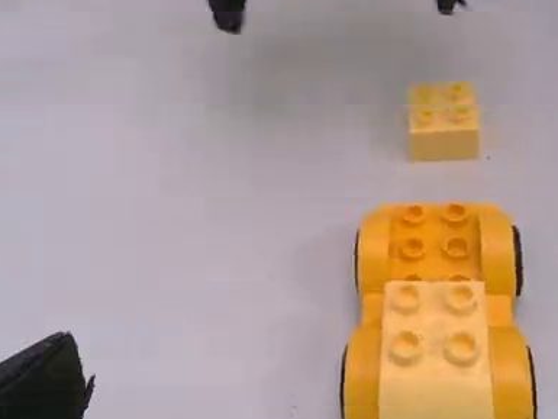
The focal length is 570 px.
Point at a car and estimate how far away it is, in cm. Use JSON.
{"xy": [438, 392], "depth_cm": 16.0}
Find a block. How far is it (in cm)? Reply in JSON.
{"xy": [444, 138], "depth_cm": 26.5}
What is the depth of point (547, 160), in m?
0.266
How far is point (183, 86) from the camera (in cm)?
34.4
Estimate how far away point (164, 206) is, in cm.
27.6
